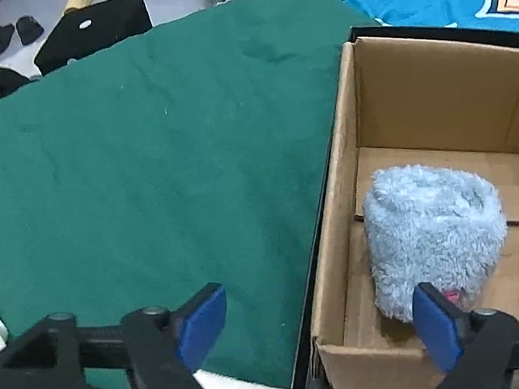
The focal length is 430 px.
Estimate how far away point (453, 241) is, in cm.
19.2
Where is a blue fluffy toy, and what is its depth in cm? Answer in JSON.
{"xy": [433, 233], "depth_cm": 19.5}
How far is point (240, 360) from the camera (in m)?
0.245
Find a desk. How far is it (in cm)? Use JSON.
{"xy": [97, 162], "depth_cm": 36.1}
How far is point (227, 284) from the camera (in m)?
0.278
